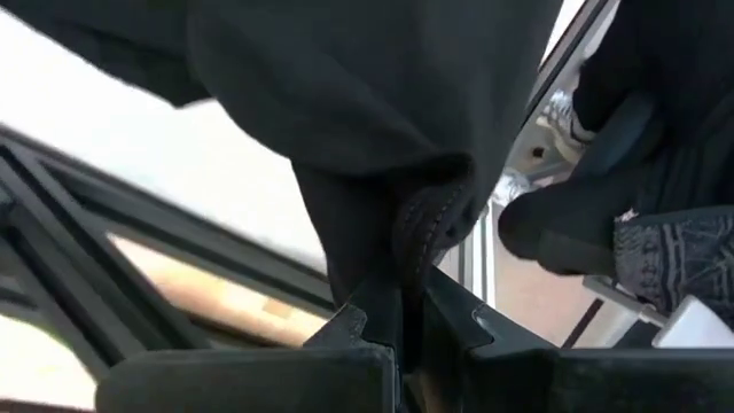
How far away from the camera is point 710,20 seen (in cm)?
57.4

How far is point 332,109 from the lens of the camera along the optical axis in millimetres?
128

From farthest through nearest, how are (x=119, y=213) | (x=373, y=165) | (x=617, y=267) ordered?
(x=617, y=267) → (x=119, y=213) → (x=373, y=165)

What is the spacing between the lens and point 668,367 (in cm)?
3.5

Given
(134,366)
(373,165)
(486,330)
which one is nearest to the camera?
(134,366)

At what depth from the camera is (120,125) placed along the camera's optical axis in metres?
0.180

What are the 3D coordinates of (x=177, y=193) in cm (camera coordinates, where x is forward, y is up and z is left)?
(19.9, 0.9, 10.4)

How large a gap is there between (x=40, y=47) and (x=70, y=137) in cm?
3.9

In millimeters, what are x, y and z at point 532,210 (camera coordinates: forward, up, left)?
(662, -1, -290)

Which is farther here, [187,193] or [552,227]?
[552,227]

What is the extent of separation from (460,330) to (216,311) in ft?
0.636

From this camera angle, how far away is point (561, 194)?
657mm

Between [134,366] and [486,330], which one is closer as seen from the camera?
[134,366]

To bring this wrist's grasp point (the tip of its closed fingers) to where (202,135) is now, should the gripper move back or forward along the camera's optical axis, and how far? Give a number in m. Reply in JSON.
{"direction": "forward", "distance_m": 0.084}

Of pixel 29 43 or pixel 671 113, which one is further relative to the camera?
pixel 671 113

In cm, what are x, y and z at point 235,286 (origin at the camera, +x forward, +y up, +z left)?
(21.8, -4.5, 7.9)

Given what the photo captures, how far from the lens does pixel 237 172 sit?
206mm

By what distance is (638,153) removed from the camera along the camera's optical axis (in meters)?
0.704

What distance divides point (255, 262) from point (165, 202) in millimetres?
58

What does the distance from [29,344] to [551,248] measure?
0.671m

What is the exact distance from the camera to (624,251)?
581 millimetres

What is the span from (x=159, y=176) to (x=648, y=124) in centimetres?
83.7

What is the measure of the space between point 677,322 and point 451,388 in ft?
2.195

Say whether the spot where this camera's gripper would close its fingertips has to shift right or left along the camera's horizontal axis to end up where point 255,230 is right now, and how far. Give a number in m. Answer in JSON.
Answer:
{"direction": "left", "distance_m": 0.078}

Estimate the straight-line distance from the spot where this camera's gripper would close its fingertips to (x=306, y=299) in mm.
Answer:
142

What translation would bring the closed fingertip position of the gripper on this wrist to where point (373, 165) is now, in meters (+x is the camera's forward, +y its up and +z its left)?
(0.012, 0.033, 0.009)

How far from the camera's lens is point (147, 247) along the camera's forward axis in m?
0.195
